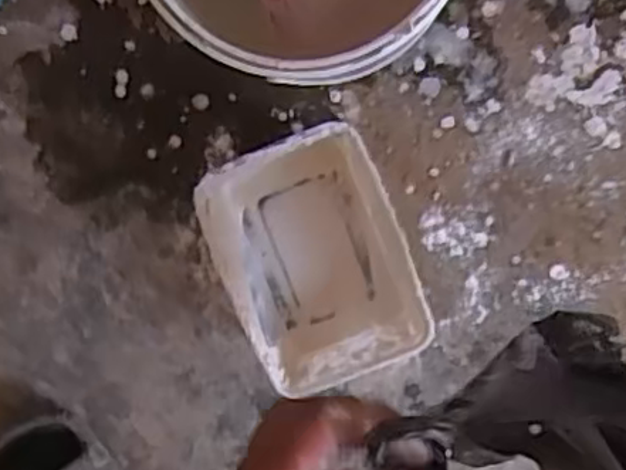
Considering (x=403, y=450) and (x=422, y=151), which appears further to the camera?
(x=422, y=151)

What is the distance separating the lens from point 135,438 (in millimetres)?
683

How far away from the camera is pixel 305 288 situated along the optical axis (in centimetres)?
66.3

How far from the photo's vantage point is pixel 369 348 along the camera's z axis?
2.087 ft

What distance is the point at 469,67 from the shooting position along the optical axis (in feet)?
2.088

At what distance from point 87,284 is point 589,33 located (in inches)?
16.14

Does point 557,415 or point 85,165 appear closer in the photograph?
point 557,415

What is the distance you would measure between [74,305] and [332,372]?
8.01 inches

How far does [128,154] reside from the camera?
0.656 meters

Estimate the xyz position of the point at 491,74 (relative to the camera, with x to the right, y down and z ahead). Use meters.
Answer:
(0.128, -0.115, 0.637)

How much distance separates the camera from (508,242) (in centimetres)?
65.3

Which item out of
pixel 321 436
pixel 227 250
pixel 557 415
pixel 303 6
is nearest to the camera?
pixel 321 436

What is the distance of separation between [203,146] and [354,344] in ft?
0.599

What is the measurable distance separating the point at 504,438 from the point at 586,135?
327 millimetres

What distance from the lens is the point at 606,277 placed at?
0.656 metres

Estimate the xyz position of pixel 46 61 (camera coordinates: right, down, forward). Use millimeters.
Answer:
(-194, -126, 648)

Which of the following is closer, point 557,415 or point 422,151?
point 557,415

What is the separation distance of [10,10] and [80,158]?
0.379ft

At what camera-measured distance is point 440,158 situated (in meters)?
0.646

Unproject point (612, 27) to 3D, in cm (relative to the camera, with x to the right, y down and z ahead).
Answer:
(21.1, -14.6, 62.8)

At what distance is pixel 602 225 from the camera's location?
25.55 inches

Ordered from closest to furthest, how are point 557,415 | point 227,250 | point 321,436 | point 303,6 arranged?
1. point 321,436
2. point 557,415
3. point 303,6
4. point 227,250

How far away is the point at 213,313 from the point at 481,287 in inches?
7.98
